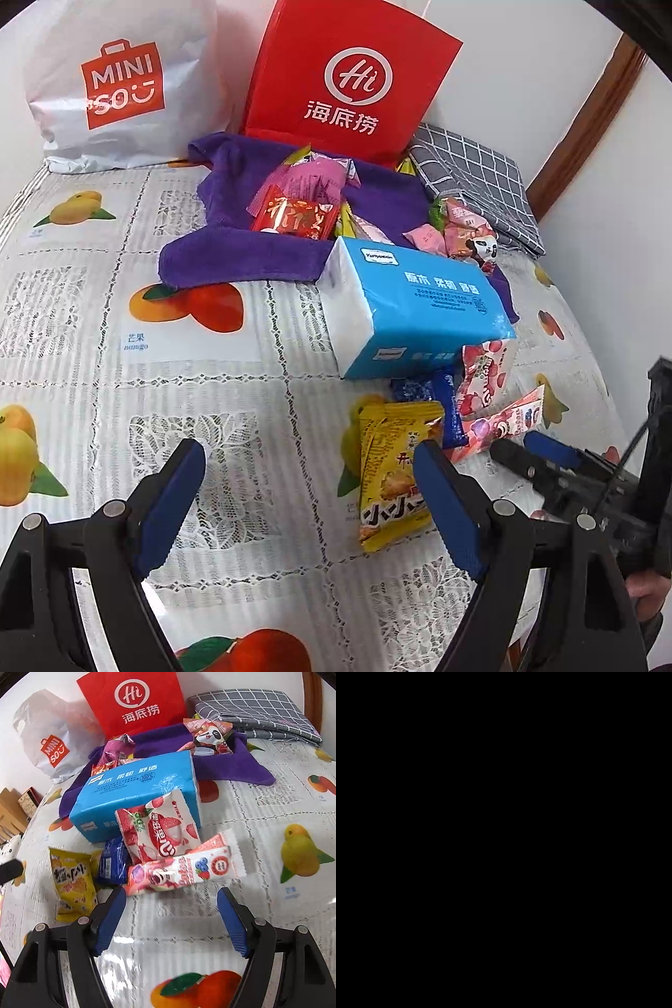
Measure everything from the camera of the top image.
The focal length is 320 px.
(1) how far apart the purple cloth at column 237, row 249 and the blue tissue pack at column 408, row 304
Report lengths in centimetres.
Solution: 12.7 centimetres
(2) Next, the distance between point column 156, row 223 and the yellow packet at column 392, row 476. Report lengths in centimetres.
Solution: 27.3 centimetres
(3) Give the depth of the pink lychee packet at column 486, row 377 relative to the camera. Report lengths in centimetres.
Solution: 23.1 centimetres
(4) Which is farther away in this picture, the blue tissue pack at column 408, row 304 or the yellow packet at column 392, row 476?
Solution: the blue tissue pack
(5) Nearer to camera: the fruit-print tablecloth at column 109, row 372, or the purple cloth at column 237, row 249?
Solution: the fruit-print tablecloth
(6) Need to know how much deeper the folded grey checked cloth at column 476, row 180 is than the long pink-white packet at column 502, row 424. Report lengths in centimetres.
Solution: 27.9 centimetres
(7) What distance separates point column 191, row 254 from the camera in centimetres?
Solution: 20.8 centimetres
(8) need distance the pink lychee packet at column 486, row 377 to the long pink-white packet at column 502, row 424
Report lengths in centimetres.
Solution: 3.9 centimetres
